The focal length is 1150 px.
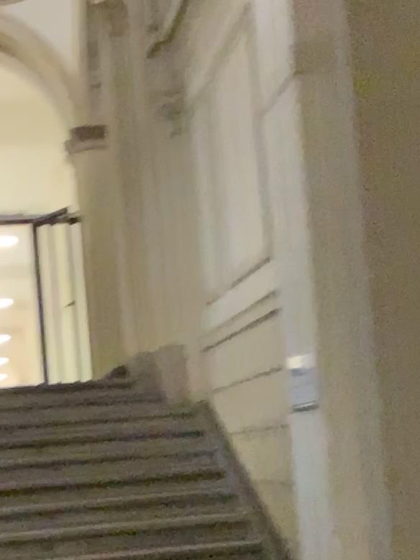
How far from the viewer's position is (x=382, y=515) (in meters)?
4.47

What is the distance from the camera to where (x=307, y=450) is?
4.75 meters

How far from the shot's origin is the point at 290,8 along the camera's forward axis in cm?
495

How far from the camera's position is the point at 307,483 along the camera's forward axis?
4.76 metres

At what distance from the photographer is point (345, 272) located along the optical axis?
4.65m

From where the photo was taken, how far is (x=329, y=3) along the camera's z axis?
4853mm

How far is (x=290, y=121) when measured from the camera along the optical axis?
4826mm

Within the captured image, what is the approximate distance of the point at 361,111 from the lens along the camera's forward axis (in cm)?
474

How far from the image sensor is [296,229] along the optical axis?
4.76m
